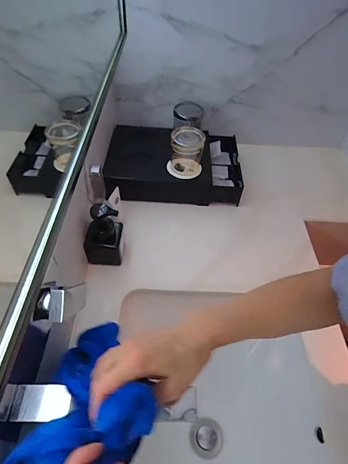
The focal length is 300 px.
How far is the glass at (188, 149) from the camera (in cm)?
69.9
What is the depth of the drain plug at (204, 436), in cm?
55.9
